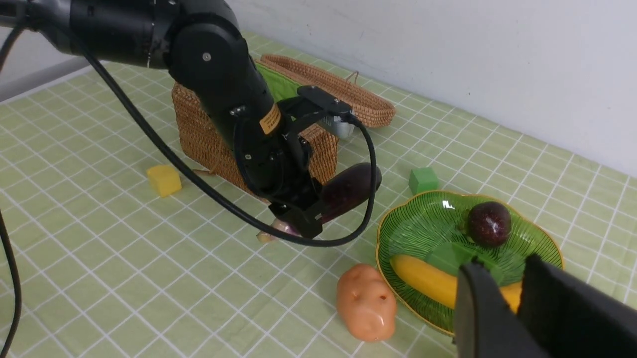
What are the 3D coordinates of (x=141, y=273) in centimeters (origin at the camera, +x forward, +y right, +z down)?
(59.6, -24.6, 11.4)

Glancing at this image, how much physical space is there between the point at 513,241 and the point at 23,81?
1.009 meters

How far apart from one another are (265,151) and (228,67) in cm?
8.7

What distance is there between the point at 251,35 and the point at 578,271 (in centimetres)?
91.8

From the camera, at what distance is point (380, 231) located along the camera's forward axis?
2.025 ft

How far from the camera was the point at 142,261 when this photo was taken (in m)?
0.611

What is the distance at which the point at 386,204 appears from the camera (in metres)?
0.716

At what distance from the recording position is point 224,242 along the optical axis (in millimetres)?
641

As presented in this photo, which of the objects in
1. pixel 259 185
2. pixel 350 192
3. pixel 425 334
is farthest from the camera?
pixel 425 334

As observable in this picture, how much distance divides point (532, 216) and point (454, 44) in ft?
1.201

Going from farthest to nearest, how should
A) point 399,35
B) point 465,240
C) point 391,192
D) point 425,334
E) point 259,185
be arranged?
point 399,35 → point 391,192 → point 465,240 → point 425,334 → point 259,185

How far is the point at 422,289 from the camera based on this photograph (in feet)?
1.812

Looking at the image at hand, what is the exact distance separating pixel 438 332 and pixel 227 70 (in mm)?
397

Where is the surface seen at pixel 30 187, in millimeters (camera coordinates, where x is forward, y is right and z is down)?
(709, -466, 1)

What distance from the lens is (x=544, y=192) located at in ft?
2.466

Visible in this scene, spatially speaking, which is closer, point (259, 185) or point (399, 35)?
point (259, 185)

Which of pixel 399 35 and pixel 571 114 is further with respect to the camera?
pixel 399 35

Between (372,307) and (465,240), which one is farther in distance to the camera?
(465,240)

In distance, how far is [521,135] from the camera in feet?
2.862

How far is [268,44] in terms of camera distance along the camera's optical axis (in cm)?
113.2

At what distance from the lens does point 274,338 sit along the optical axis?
21.07 inches

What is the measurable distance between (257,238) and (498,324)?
0.581 meters

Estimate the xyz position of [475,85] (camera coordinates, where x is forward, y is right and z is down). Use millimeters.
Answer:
(888, 287, -200)
